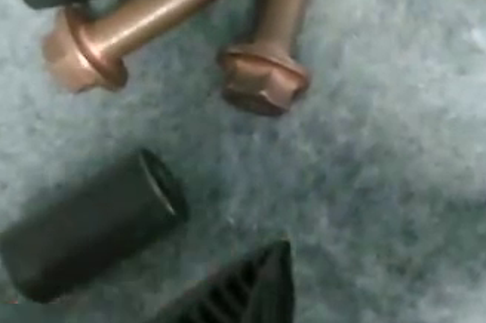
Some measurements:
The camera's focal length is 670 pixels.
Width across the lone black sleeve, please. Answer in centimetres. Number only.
1.8
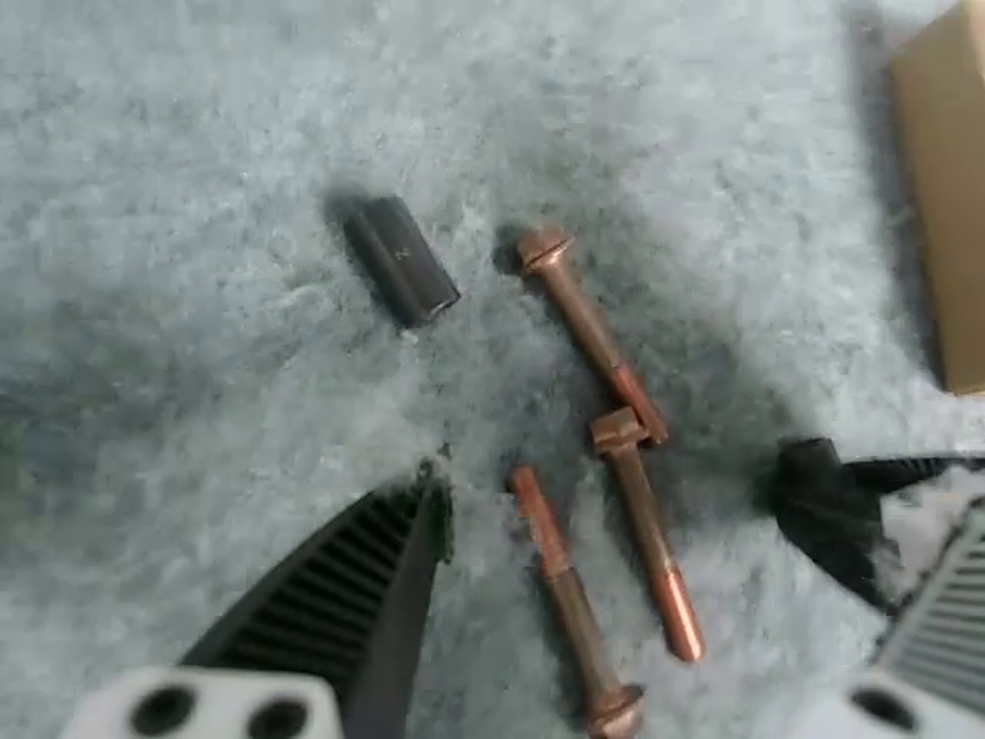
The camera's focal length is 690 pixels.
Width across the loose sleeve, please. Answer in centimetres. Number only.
1.7
